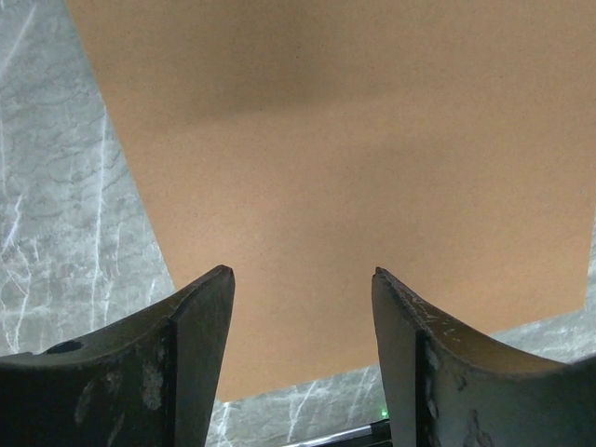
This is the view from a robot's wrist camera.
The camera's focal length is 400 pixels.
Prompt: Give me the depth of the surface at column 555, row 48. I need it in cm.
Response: 23.7 centimeters.

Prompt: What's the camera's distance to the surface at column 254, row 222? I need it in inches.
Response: 10.2 inches.

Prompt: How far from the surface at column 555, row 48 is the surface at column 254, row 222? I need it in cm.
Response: 21.5 centimeters.

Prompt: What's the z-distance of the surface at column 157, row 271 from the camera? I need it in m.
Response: 0.268 meters.

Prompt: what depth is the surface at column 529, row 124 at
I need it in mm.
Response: 253 millimeters.

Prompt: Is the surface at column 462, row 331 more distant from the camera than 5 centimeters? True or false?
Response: True.

